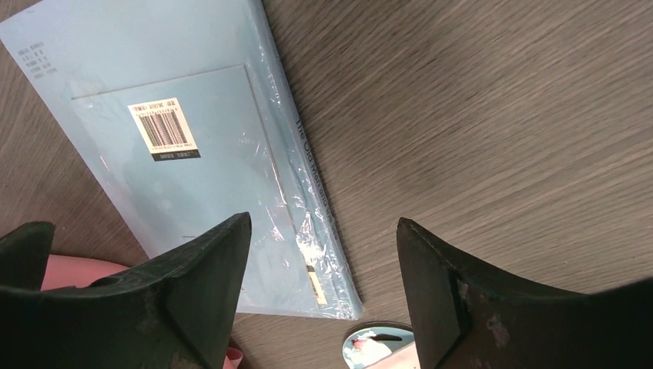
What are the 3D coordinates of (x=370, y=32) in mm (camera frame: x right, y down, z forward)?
(17, -62, 135)

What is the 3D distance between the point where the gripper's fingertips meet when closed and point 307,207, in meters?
0.03

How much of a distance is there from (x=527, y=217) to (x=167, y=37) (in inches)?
7.41

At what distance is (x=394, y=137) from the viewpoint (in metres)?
0.15

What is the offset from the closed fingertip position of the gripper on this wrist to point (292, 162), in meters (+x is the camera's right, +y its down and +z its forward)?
(-0.015, -0.029, 0.019)

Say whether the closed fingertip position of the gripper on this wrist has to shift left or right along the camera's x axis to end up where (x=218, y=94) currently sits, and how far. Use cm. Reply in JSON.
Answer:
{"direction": "left", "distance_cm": 4.9}

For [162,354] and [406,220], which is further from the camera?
[406,220]

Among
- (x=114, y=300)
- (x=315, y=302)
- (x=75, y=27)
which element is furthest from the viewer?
(x=315, y=302)

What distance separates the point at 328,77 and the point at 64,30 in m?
0.14

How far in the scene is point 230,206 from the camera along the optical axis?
192mm

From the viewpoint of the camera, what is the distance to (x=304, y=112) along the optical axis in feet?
0.53

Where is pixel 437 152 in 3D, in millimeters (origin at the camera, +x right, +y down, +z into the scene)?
(50, -15, 153)

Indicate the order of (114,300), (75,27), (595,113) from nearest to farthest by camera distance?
(114,300) → (595,113) → (75,27)

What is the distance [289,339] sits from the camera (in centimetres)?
26.8

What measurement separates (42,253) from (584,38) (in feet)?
0.96

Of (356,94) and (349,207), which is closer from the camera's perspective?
(356,94)

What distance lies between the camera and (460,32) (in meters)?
0.13

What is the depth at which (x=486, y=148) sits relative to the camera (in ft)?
0.48

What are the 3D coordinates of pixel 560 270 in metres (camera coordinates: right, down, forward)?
(0.117, 0.043, 0.167)

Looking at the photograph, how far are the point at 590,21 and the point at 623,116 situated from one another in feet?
0.13

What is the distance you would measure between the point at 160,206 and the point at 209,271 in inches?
5.14

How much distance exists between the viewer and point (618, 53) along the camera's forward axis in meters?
0.12

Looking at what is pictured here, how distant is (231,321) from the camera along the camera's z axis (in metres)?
0.12

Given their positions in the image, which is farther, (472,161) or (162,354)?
(472,161)

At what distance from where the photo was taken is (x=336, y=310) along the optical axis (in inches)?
8.46

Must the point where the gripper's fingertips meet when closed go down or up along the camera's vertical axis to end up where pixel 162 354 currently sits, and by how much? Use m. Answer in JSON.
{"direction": "down", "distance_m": 0.020}
